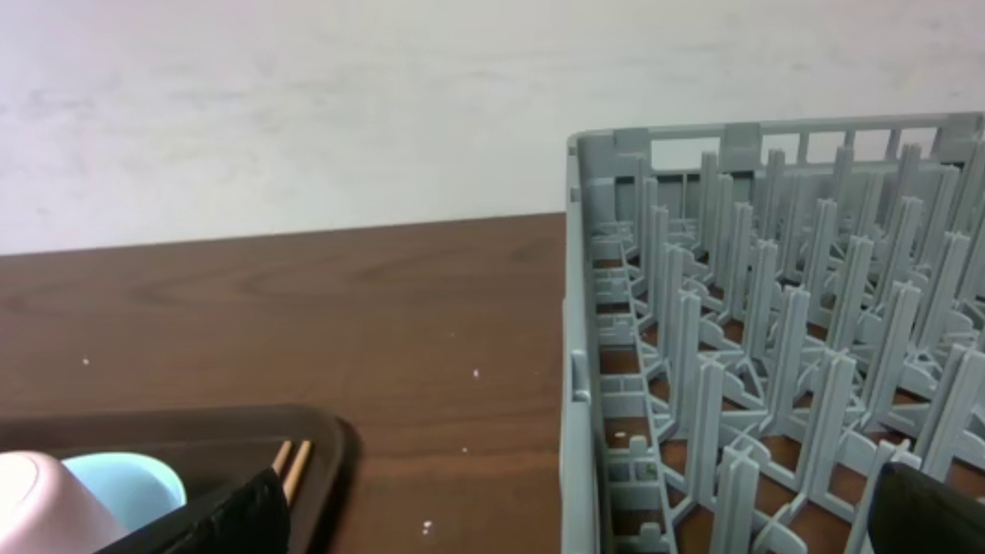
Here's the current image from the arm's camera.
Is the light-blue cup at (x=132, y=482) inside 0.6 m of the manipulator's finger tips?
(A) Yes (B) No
A
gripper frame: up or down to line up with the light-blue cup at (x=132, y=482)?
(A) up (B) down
B
